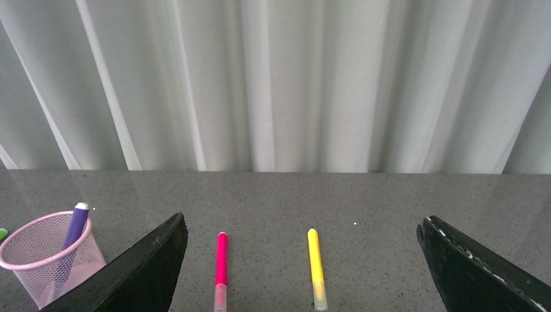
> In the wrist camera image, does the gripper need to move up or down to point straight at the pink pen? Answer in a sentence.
In the camera picture, the vertical way to aim at the pink pen is down.
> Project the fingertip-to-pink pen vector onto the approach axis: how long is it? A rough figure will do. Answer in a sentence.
The forward offset of the pink pen from the gripper's fingertips along the approach axis is 12 cm.
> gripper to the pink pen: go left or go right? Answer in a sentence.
In this image, the pink pen sits on the gripper's left.
